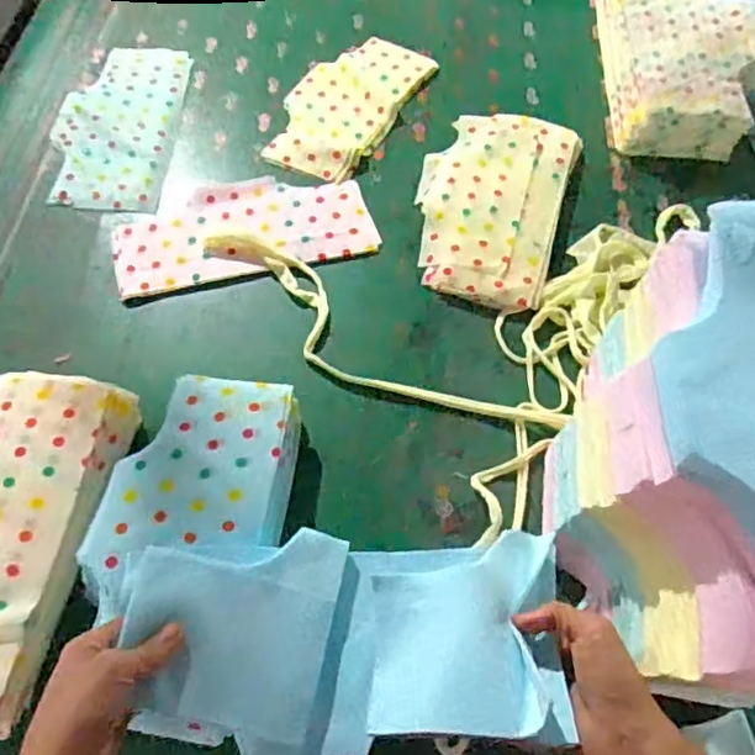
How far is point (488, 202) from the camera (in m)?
0.816
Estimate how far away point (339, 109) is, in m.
0.927
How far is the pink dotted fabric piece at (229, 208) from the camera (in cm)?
81.8
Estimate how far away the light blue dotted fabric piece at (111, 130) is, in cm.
91.2
